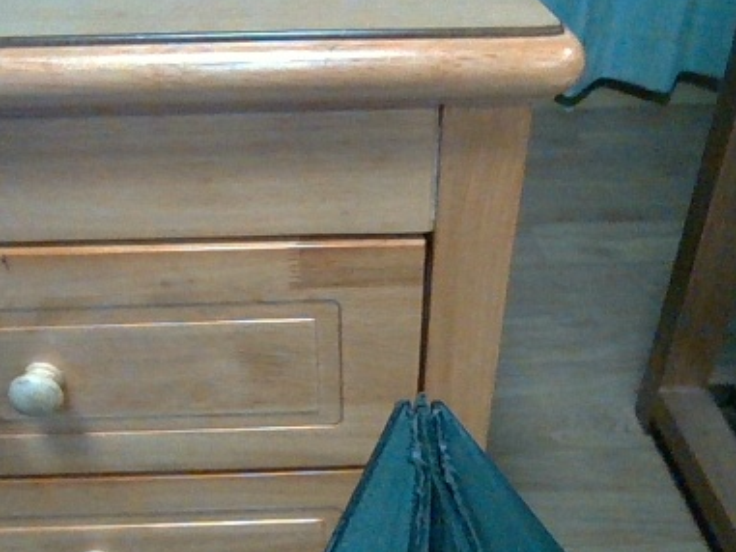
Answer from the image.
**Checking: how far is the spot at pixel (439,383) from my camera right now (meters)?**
Approx. 0.39 m.

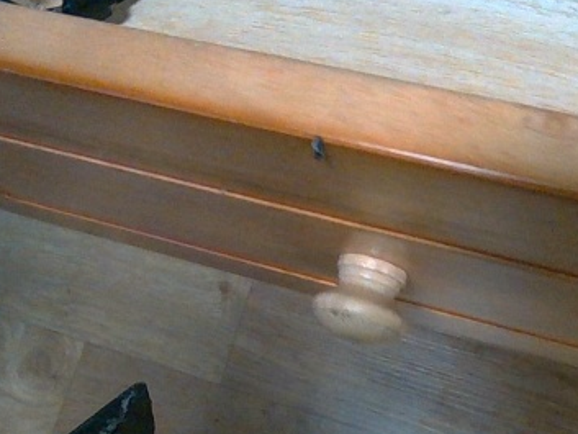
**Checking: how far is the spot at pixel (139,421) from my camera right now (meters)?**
Approx. 0.10 m.

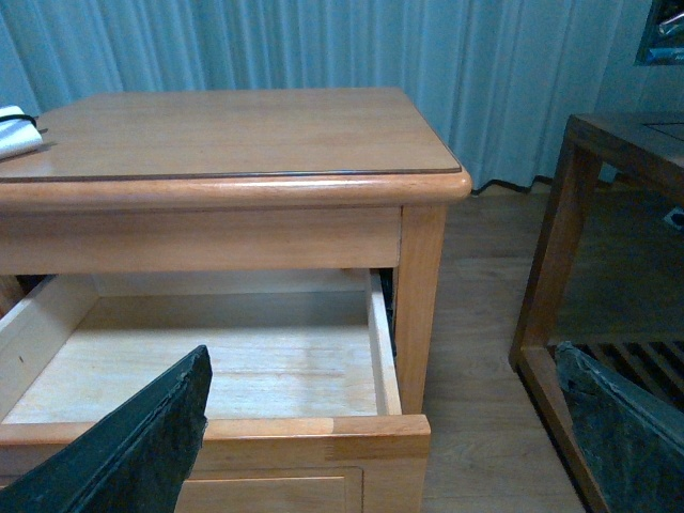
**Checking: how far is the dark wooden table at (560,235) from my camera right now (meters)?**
Approx. 0.66 m.

